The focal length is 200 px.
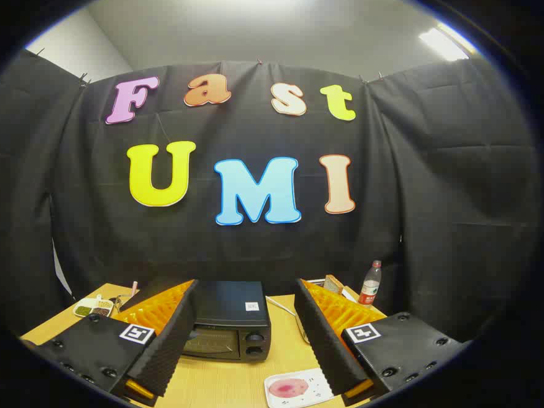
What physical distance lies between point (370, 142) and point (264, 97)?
0.58 metres

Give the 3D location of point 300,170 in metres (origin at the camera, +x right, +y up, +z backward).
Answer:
(0.126, 0.165, -0.835)

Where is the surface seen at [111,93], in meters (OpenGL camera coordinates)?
(-0.827, 0.682, -0.605)

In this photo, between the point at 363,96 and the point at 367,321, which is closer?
the point at 367,321

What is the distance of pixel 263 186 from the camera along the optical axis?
31.31 inches

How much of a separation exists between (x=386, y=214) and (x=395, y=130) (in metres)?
0.52

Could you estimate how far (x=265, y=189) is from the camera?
797 millimetres

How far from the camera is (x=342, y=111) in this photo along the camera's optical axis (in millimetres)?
890

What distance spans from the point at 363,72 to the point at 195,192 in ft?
4.62

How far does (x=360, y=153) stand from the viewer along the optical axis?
896 mm

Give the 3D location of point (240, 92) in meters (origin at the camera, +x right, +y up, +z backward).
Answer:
(-0.134, 0.604, -0.788)

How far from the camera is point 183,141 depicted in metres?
0.73

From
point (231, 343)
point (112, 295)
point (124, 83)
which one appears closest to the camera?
point (231, 343)

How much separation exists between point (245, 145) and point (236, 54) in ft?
2.36

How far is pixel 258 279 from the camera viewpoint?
2.579 ft

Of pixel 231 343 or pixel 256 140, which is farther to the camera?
pixel 256 140

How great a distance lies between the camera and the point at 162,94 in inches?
27.55

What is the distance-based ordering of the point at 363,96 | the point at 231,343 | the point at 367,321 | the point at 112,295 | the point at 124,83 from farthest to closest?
the point at 363,96
the point at 124,83
the point at 112,295
the point at 231,343
the point at 367,321

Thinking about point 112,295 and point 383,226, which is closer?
point 112,295

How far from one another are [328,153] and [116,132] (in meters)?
1.01

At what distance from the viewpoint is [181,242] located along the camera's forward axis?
0.72 m

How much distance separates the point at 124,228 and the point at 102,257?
0.725ft

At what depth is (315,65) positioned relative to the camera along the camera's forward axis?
2.921 feet
